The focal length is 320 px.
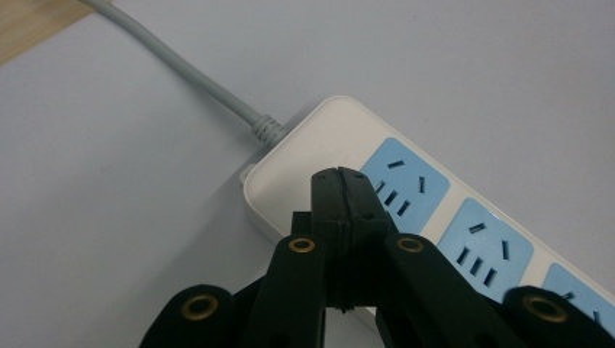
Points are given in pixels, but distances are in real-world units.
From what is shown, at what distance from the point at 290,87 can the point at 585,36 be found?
0.749 ft

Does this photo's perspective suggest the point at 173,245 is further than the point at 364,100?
No

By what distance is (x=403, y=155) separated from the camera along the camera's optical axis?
0.137 m

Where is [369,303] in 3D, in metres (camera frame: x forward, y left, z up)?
(0.080, -0.016, -0.033)

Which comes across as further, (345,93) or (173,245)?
(345,93)

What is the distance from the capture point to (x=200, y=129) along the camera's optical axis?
160 mm

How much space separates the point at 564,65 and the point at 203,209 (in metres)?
0.256

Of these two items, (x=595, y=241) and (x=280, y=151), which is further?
(x=595, y=241)

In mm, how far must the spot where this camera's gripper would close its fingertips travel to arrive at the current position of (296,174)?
21

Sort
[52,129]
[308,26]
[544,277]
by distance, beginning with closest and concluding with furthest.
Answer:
[544,277], [52,129], [308,26]

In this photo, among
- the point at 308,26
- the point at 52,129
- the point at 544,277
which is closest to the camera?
the point at 544,277

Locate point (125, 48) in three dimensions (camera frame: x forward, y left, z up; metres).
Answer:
(0.172, 0.100, 0.069)

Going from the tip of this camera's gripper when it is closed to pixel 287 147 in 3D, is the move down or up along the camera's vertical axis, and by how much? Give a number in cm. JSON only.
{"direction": "up", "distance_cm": 1.9}

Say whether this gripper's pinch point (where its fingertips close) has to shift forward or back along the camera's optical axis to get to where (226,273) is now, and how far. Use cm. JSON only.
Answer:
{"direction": "forward", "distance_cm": 2.3}

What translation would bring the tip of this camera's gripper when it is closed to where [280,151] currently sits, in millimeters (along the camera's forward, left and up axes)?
(16, 21, 17)

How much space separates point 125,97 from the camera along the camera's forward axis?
0.527 feet

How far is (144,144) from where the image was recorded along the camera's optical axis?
0.502 ft

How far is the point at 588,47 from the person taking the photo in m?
0.228

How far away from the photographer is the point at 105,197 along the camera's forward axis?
0.141m

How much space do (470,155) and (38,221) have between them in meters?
0.215

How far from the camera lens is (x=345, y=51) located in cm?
19.4

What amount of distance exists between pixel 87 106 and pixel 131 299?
0.097 metres

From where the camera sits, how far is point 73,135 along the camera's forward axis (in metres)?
0.150

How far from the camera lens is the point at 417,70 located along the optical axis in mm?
196

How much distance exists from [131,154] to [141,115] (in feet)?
0.072

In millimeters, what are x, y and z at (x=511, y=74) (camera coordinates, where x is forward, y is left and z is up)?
(207, -135, 66)

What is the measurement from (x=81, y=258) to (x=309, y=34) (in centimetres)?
16.8
